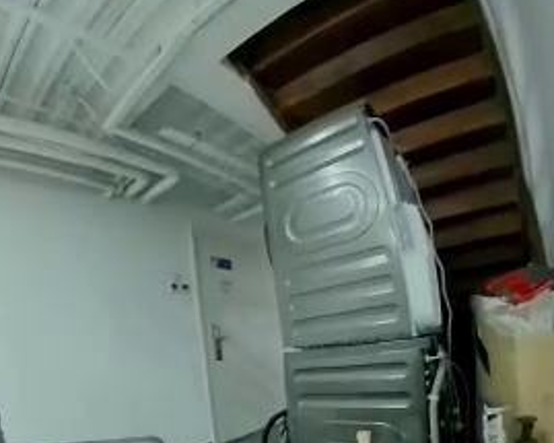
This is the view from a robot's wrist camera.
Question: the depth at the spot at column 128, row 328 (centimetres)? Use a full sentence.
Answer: From where the picture was taken, the spot at column 128, row 328 is about 204 cm away.

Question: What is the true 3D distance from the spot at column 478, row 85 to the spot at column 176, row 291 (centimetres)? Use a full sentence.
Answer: The actual distance between the spot at column 478, row 85 and the spot at column 176, row 291 is close to 252 cm.

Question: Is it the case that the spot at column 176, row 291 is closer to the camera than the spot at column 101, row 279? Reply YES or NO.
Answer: NO

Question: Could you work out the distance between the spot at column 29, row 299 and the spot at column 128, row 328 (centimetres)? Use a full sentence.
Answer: In the real scene, the spot at column 29, row 299 and the spot at column 128, row 328 are separated by 73 cm, point to point.

